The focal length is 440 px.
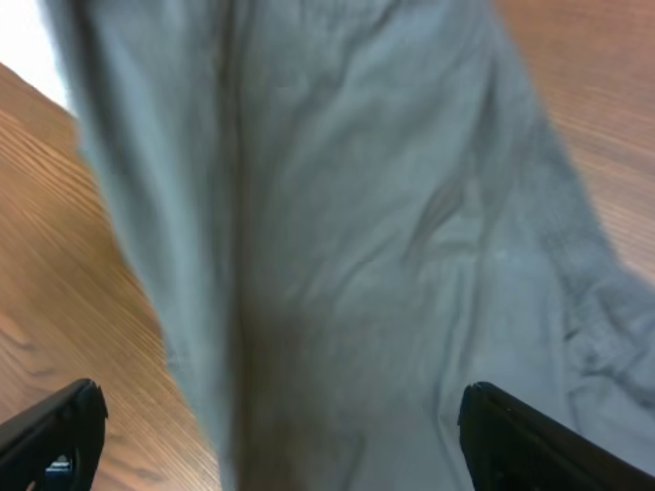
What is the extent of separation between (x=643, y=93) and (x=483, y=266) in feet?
0.512

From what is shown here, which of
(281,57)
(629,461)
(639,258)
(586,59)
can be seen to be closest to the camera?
(629,461)

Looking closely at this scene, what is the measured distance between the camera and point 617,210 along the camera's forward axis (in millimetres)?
304

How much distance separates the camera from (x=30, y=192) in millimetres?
433

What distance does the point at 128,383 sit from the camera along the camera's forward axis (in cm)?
35.7

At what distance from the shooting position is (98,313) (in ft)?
1.244

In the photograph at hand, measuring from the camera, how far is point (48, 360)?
1.249 feet

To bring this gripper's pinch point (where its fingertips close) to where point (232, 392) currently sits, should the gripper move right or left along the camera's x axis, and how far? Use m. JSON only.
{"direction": "left", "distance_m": 0.063}

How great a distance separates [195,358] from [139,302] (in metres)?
0.077

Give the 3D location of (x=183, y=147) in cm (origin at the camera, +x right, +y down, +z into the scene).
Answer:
(-11.8, -8.0, 35.1)

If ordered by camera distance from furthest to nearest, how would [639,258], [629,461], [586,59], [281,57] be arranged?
[281,57]
[586,59]
[639,258]
[629,461]

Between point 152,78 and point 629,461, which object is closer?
point 629,461

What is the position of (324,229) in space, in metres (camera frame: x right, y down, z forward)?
(-0.003, -0.012, 0.347)

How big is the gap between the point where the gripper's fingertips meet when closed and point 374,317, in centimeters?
23.7

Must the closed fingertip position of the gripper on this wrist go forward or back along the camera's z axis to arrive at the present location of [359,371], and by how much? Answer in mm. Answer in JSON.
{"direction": "forward", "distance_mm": 226}

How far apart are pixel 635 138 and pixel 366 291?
20.3 cm

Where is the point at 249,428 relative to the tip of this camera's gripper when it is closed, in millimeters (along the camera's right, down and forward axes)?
(-49, 104, 234)

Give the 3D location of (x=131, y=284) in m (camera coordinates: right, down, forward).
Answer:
(-0.174, 0.035, 0.378)

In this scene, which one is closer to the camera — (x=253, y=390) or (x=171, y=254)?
(x=253, y=390)

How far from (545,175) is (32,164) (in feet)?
1.583

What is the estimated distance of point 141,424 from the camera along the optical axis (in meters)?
0.346

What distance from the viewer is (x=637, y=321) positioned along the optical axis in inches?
11.28

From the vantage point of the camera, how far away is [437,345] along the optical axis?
31.2 cm

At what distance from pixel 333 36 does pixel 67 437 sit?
358 mm

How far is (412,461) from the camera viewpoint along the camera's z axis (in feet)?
0.982

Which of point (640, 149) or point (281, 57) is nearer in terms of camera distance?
point (640, 149)

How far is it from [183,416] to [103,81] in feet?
0.934
